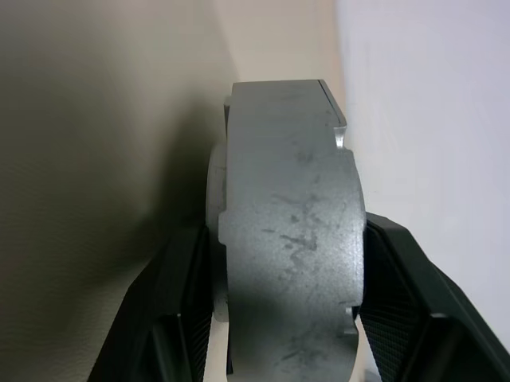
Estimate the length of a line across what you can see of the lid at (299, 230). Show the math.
True size: about 3.2 cm
Opposite edges: (218, 230), (363, 230)
Size in pixels = 363 - 218 = 145 px
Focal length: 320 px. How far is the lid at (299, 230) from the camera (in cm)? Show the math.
Distance = focal length * true size / size in pixels = 320 * 3.2 / 145 = 7.1 cm
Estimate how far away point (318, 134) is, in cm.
7.8
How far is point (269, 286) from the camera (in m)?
0.07
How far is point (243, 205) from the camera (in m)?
0.07
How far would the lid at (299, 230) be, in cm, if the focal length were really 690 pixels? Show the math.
Distance = focal length * true size / size in pixels = 690 * 3.2 / 145 = 15.2 cm
